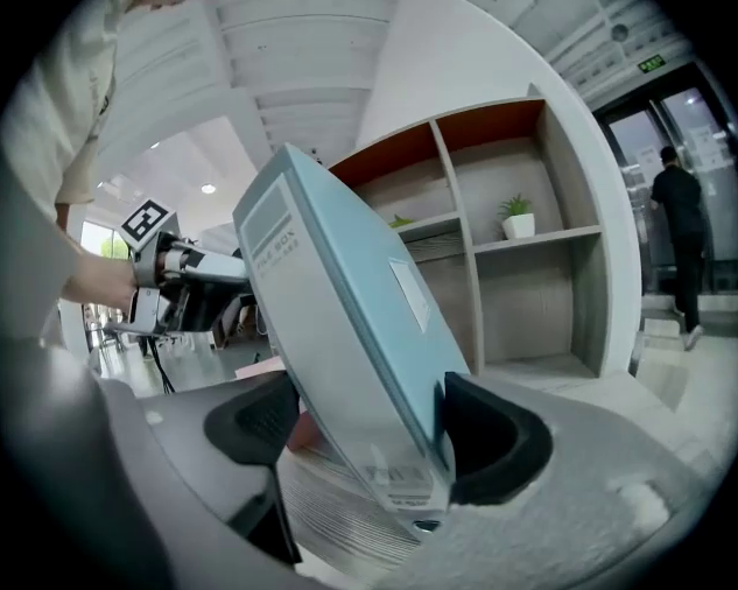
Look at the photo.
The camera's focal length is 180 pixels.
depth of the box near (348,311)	6.0 cm.
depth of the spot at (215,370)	162.1 cm.
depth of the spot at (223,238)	280.9 cm.
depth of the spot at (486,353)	38.3 cm.
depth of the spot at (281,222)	6.6 cm.
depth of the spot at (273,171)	6.7 cm.
